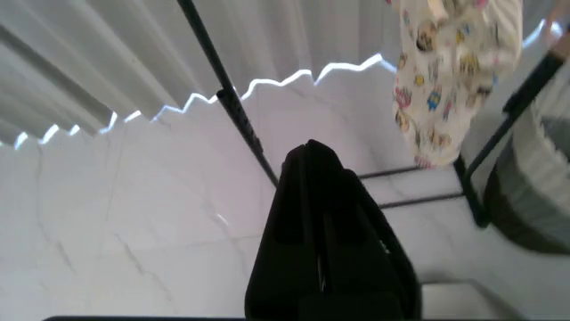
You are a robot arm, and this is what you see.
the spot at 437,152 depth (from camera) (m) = 0.6
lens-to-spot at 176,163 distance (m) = 1.5
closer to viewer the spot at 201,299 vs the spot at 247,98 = spot at 201,299
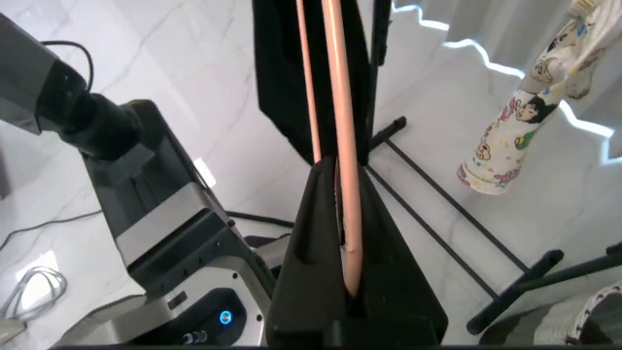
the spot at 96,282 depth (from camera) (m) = 1.2
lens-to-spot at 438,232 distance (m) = 1.2
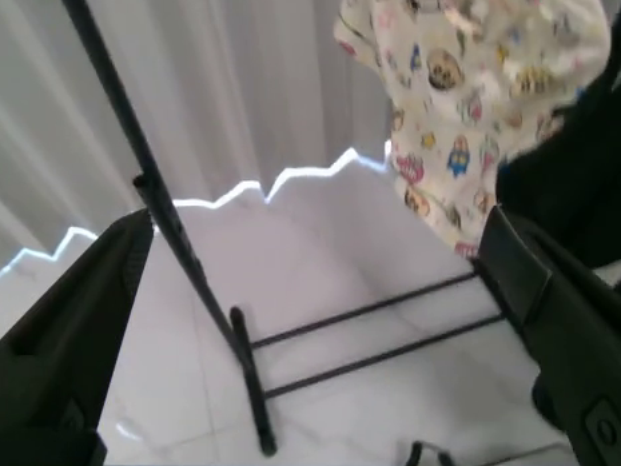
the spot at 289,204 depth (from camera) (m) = 1.5
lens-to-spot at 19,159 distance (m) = 1.2
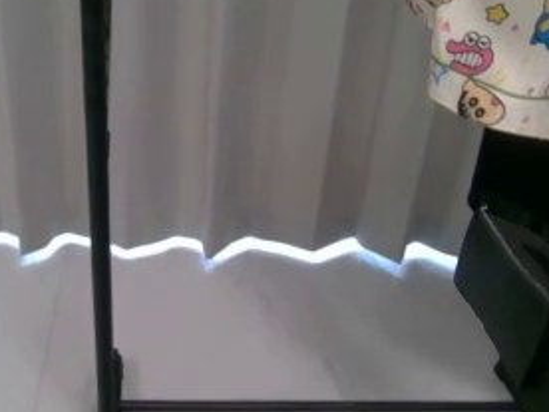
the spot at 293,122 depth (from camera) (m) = 1.4
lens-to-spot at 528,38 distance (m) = 0.7
